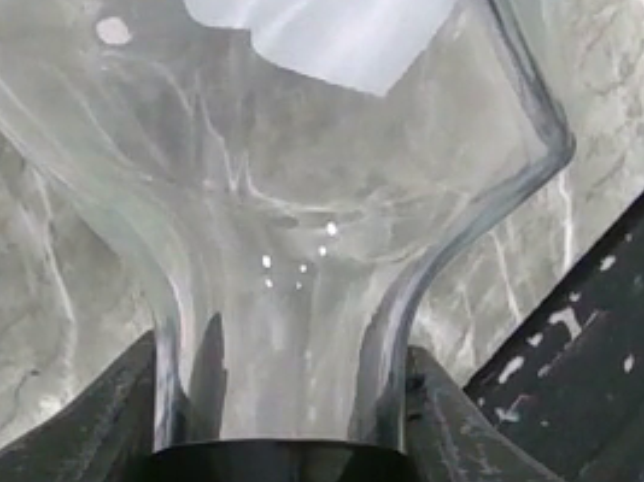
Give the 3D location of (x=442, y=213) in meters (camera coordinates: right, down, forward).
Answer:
(0.013, -0.003, 0.114)

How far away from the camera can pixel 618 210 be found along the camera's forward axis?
29.3 centimetres

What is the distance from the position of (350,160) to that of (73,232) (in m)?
0.128

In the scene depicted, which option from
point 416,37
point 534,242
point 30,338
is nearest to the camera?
point 416,37

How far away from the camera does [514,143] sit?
0.115 metres

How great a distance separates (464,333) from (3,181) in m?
0.122

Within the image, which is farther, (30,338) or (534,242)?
(534,242)

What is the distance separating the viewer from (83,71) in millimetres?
111

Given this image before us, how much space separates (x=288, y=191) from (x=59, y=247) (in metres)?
0.124

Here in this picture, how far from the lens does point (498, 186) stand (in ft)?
0.385

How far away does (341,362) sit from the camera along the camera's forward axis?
0.113 metres

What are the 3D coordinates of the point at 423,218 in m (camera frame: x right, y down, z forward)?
(0.011, -0.003, 0.114)

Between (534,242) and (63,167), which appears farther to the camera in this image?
(534,242)

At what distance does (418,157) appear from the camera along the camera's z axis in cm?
11.0

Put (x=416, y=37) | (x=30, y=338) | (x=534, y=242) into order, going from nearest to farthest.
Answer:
(x=416, y=37) → (x=30, y=338) → (x=534, y=242)

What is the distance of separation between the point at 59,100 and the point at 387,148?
0.036m

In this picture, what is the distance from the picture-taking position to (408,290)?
117mm

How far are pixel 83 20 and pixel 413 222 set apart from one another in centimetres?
4.1

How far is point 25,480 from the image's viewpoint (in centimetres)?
9.2

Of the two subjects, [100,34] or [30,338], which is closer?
[100,34]

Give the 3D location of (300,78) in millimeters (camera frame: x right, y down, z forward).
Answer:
(-2, -16, 105)

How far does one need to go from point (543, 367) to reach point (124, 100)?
0.643 feet

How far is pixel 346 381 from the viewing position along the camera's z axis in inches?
4.47
